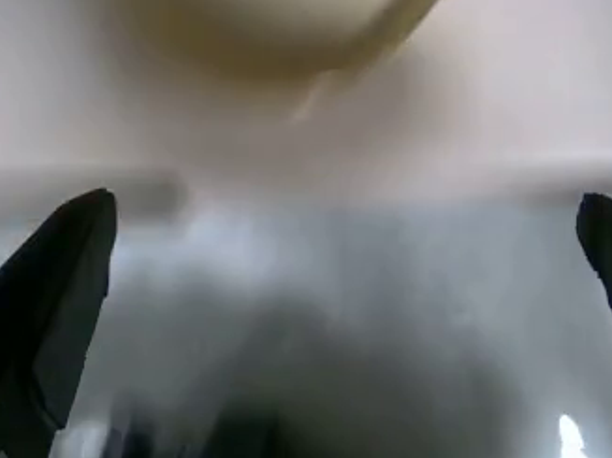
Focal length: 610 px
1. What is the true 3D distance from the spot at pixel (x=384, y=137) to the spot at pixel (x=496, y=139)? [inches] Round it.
~2 in
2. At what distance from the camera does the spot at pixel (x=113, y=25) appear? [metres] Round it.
I'd estimate 0.29 m.
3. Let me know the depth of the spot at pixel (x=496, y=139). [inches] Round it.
Somewhere near 10 in.
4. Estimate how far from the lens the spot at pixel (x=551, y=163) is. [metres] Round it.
It's roughly 0.25 m from the lens.
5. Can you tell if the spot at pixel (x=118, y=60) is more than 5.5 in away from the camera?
yes
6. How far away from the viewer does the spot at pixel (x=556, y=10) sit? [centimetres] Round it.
Around 24 cm.
